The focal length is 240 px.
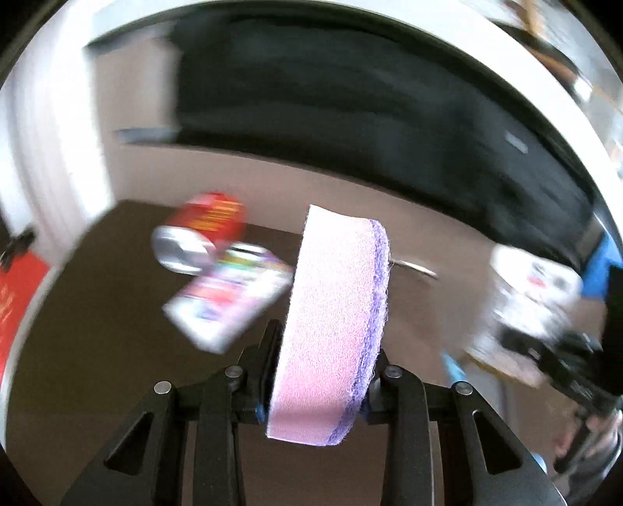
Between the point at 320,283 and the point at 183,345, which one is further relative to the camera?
the point at 183,345

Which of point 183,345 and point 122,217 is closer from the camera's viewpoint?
point 183,345

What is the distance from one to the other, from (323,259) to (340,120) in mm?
160

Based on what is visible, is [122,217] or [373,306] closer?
[373,306]

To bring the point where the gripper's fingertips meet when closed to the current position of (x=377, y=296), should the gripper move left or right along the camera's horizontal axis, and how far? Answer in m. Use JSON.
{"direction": "right", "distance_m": 0.021}

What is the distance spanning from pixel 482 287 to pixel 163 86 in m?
0.521

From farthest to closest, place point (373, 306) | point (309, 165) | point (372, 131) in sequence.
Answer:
point (309, 165) → point (372, 131) → point (373, 306)

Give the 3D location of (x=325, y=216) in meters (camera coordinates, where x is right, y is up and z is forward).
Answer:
(0.005, 0.018, 0.089)

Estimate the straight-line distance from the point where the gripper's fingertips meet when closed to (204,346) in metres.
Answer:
0.125

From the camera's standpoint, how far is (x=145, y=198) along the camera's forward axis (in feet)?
0.961

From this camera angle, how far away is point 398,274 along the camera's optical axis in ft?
1.025

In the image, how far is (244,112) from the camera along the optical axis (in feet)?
0.605

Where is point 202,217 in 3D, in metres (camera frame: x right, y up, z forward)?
(-0.118, 0.051, 0.231)

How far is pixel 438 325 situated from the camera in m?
0.272

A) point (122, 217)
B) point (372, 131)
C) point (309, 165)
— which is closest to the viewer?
point (372, 131)

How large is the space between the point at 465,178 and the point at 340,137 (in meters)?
0.128

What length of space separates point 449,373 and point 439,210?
0.628 ft

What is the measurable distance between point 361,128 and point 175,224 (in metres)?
0.201

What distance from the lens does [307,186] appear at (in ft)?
0.841

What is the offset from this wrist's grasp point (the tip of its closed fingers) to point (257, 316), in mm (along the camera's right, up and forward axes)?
(-55, -16, 97)

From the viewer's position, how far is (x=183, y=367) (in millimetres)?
176

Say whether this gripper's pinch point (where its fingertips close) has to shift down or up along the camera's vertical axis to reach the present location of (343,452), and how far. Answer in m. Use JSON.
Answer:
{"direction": "down", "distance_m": 0.126}

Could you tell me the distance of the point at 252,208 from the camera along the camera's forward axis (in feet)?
0.949

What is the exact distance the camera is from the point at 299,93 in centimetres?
16.5

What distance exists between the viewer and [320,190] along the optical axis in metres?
0.258

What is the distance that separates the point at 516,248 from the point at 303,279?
31.4cm

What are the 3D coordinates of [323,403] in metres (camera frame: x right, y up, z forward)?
(0.003, -0.044, 0.067)
